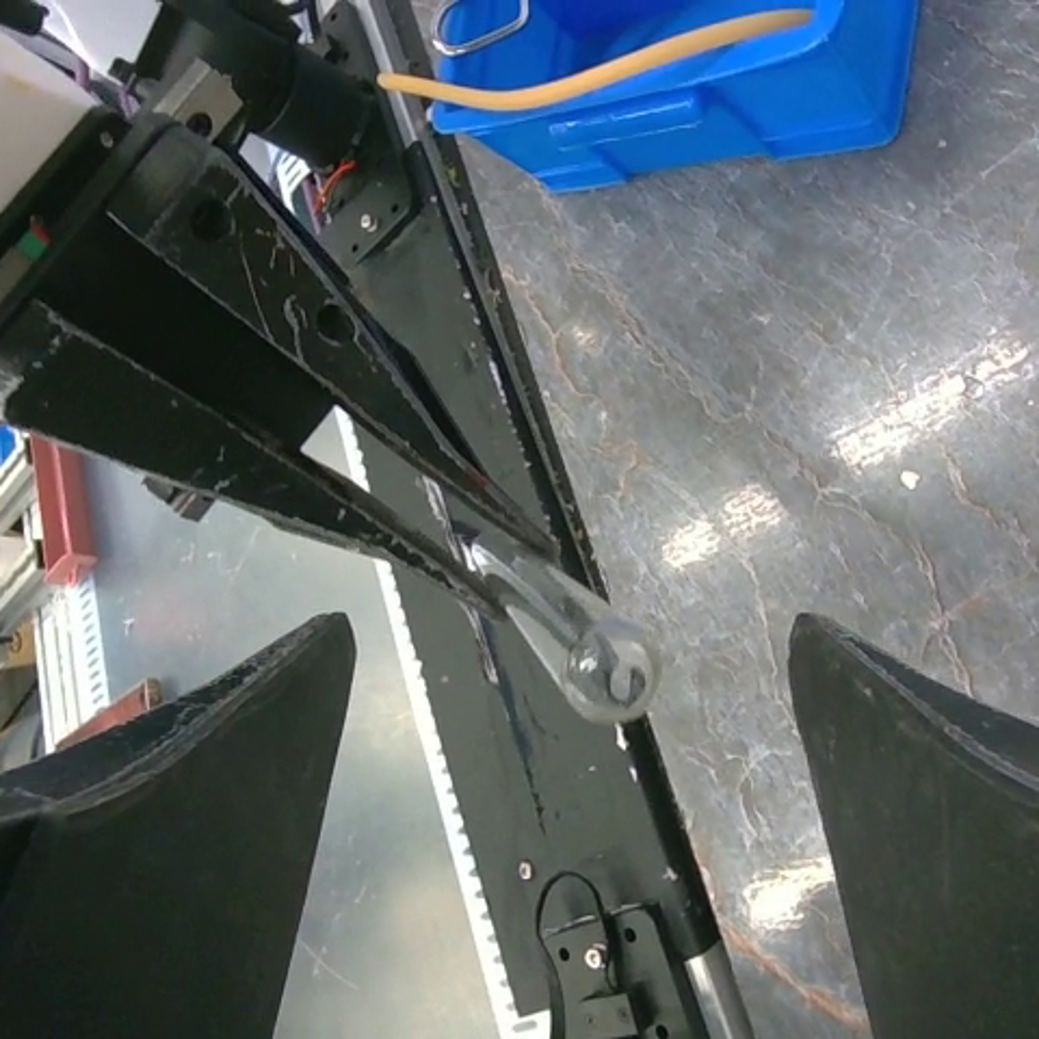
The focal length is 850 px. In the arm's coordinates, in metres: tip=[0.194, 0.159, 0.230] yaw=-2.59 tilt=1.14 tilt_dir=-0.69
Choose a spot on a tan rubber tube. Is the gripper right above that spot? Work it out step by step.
Tan rubber tube: at (494, 98)
Spot straight below the gripper: (904, 651)
Gap right in the picture ≈ -0.125 m
Gap up in the picture ≈ 0.231 m
Picture right, in the arm's axes = (cos(yaw), sin(yaw)) = (cos(-2.59), sin(-2.59)) = (-0.852, -0.524)
Picture up, in the arm's axes = (-sin(yaw), cos(yaw)) = (0.524, -0.852)
Move = gap right × picture right + gap up × picture up = -0.125 × (-0.852, -0.524) + 0.231 × (0.524, -0.852) = (0.228, -0.131) m
New position = tip + move = (0.194, 0.159) + (0.228, -0.131) = (0.422, 0.028) m
Length of the move = √(0.228² + (-0.131)²) = 0.263 m
Lined up (within 0.02 m)? 0.263 ≥ 0.02, so no
